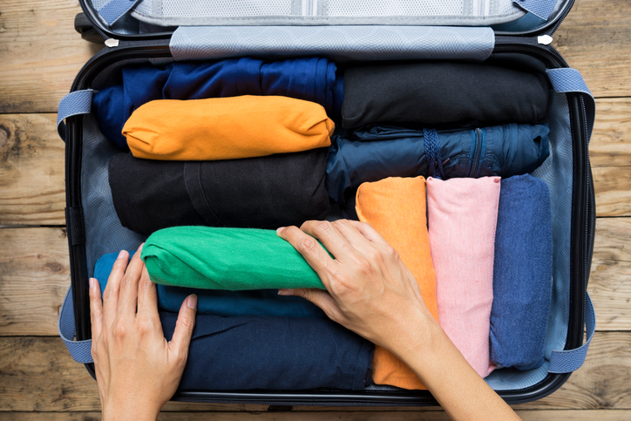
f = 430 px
What distance is the dark blue garment @ x=216, y=85 from the camera at, in cm? Leave out the unit.
51.3
Give an estimate of the distance between the rolled pink shirt @ x=464, y=261 and the dark blue garment @ x=216, y=85. In cm, please. Leave out the unit.
35.7
What's the z-distance of the clothing pile from the camera, in cm? Leave out the unit.
52.3
What's the range from the camera to point x=621, y=196, in cm? Leave out the unit.
64.3
Tell me the distance from the camera to the rolled pink shirt @ x=464, y=261. In cm, please. Leave out the unit.
50.7
Tell me whether point x=7, y=282 is closer to the camera than point x=287, y=64.
no
Is distance camera to the orange sweater roll @ x=411, y=248 smaller than 26 cm?
no
How far is the clothing pile @ x=333, y=169 to point x=287, y=64, in cm? Leave out the unit.
13.4
